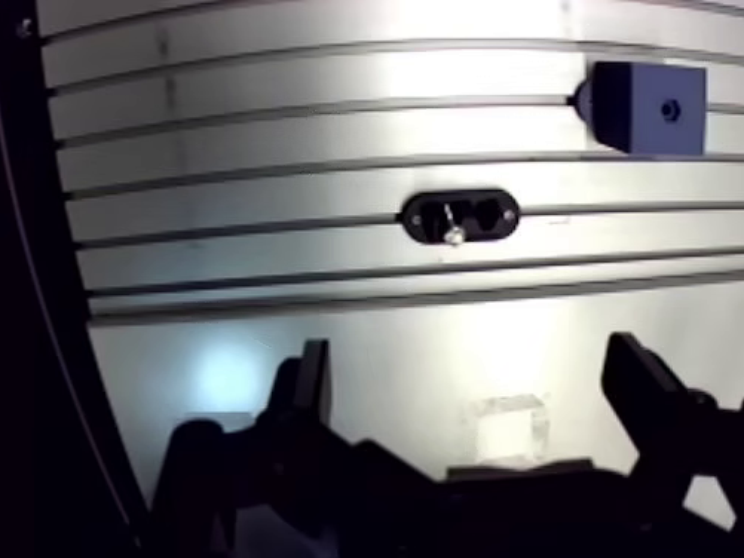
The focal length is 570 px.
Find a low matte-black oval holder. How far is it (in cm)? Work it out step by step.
Position in the image: (456, 217)
Opposite edges: (397, 219), (520, 214)
Apparent span = √((520 - 397)² + (219 - 214)²) = 123 px
Real span ≈ 10.9 cm
Depth = focal length × real span / apparent span = 570 × 10.9 / 123 = 50.5 cm
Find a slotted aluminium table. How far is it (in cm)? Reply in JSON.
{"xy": [189, 165], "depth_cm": 47.4}
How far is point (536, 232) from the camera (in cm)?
50.6
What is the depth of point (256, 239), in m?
0.502
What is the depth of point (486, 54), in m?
0.445
